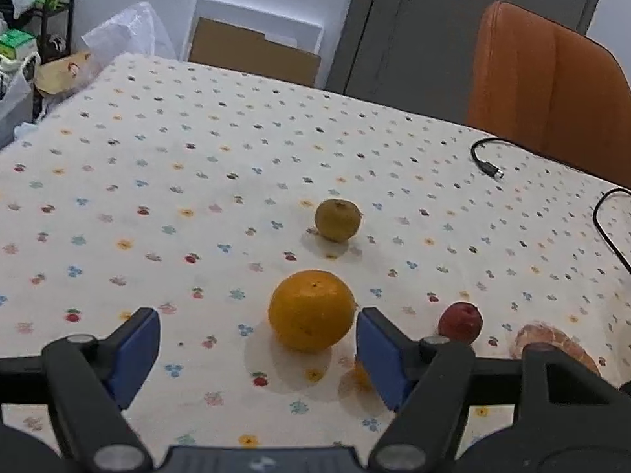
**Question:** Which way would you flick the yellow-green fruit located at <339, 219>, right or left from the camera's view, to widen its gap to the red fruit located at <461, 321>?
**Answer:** left

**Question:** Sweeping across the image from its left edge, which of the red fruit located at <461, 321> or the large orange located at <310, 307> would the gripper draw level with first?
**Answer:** the large orange

